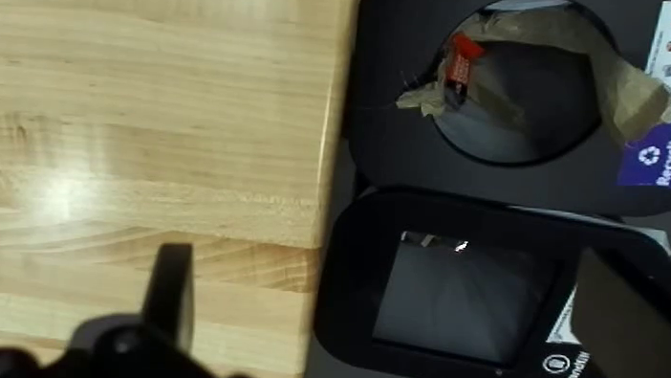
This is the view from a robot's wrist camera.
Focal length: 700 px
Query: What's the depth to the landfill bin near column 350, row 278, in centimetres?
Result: 90.1 centimetres
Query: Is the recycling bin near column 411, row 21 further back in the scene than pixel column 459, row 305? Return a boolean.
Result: false
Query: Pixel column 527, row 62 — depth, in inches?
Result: 36.3 inches
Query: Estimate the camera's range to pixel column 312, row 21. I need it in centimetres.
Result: 28.6 centimetres
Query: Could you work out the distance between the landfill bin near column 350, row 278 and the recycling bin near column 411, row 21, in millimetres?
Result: 333 millimetres
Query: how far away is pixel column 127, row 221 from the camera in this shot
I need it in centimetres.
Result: 33.1 centimetres
